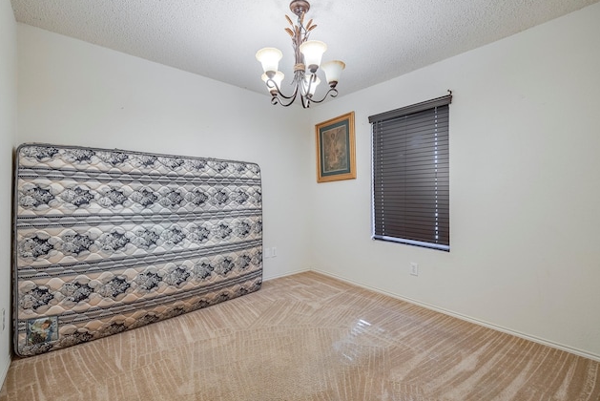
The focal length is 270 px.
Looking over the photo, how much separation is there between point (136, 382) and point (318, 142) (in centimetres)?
320

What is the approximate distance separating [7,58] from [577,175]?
3.92m

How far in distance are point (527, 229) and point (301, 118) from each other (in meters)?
2.89

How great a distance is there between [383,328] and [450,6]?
248 cm

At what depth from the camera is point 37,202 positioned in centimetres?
191

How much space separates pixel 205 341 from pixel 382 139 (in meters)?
2.64

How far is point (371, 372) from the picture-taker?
1698mm

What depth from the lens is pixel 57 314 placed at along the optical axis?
195 cm

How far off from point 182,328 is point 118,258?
0.80 m

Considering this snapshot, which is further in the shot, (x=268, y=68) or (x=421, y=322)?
(x=421, y=322)

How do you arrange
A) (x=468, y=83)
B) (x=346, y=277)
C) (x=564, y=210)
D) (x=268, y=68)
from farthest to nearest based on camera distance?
1. (x=346, y=277)
2. (x=468, y=83)
3. (x=564, y=210)
4. (x=268, y=68)

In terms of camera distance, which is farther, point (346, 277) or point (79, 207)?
point (346, 277)

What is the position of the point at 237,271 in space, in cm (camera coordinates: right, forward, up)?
(-68, 294, -78)

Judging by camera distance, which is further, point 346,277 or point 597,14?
point 346,277

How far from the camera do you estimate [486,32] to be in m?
2.10

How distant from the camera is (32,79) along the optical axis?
2.06 metres

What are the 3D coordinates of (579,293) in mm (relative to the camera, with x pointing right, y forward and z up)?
(1963, 1867, -653)

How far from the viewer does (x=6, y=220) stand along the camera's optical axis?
175 cm

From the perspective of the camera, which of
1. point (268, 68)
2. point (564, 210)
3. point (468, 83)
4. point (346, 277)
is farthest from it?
point (346, 277)

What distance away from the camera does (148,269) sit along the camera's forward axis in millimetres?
2354

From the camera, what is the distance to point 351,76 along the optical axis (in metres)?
2.89

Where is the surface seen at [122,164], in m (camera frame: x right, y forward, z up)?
(-1.50, 2.26, 0.30)

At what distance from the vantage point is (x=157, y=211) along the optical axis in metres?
2.43
